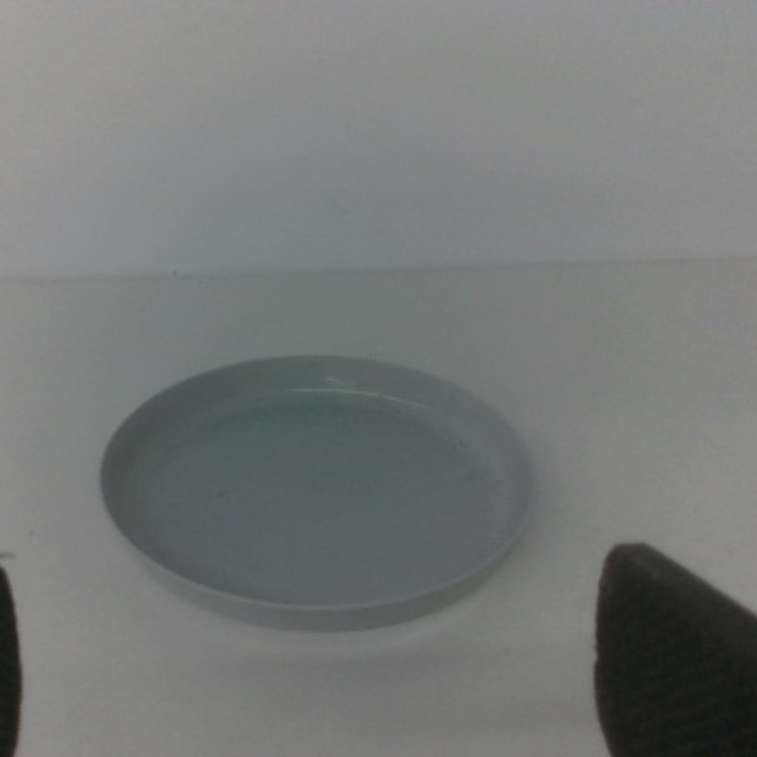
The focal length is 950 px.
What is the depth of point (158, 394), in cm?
45.9
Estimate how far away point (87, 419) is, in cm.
47.6
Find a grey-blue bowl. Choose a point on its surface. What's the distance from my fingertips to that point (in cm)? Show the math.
Where the fingertips would meet: pixel (308, 626), depth ≈ 11.9 cm
Grey-blue bowl: pixel (316, 488), depth ≈ 41.9 cm
Forward = object depth - fingertip depth = 41.9 - 11.9 = 30.0 cm
Right of the fingertips ≈ 1.3 cm
Down from the fingertips ≈ 1.7 cm
Straight-line distance = sqrt(forward^2 + right^2 + down^2) = sqrt(30.0^2 + 1.3^2 + 1.7^2) = 30.1 cm
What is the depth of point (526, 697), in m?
0.32
